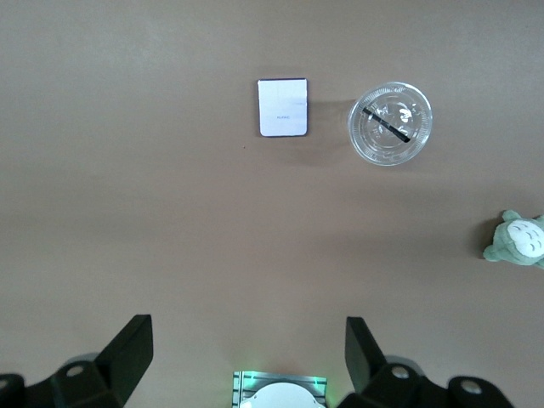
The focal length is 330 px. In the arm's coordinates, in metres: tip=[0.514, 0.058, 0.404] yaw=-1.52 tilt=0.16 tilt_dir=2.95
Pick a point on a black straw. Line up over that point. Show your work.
Black straw: at (378, 119)
Where the gripper would land: (274, 174)
Error right in the image ~ 0.130 m
Error up in the image ~ 0.093 m
Image right, in the arm's axes = (cos(yaw), sin(yaw)) = (cos(-1.52), sin(-1.52)) = (0.051, -0.999)
Image up, in the arm's axes = (-sin(yaw), cos(yaw)) = (0.999, 0.051)
Move = error right * image right + error up * image up = 0.130 * (0.051, -0.999) + 0.093 * (0.999, 0.051) = (0.100, -0.125) m
Goal = tip + move = (0.514, 0.058) + (0.100, -0.125) = (0.614, -0.067) m
Distance to move = sqrt(0.100**2 + (-0.125)**2) = 0.160 m
Lined up before the move (within 0.02 m)? 0.160 >= 0.02, so no
